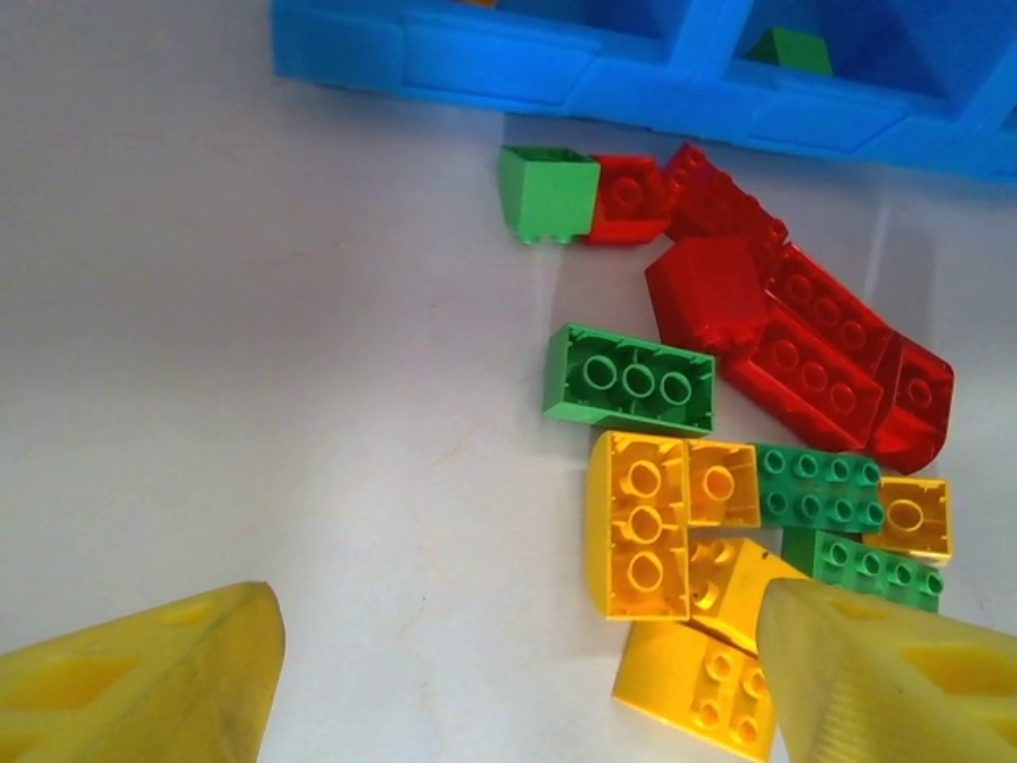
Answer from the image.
<question>I'm wondering whether the green brick at column 609, row 380 is less wide than 1.9 cm. Write 1 for yes and 0 for no.</question>
<answer>0</answer>
<question>How much length does the green brick at column 609, row 380 have?</question>
<answer>The span of the green brick at column 609, row 380 along its longest direction is 6.6 cm.</answer>
<question>How far off is the yellow brick at column 916, row 528 from the orange-yellow brick at column 684, row 676?</question>
<answer>Going straight from the orange-yellow brick at column 684, row 676 to the yellow brick at column 916, row 528 covers 12.4 cm.</answer>
<question>Checking: how far is the green brick at column 609, row 380 from my camera right now?</question>
<answer>As far as I can tell, the green brick at column 609, row 380 is 23.3 cm from the camera.</answer>
<question>Which sits closer to the camera, the yellow brick at column 916, row 528 or the orange-yellow brick at column 684, row 676, in this frame?</question>
<answer>Comparing the yellow brick at column 916, row 528 with the orange-yellow brick at column 684, row 676, the nearer to the camera is the orange-yellow brick.</answer>
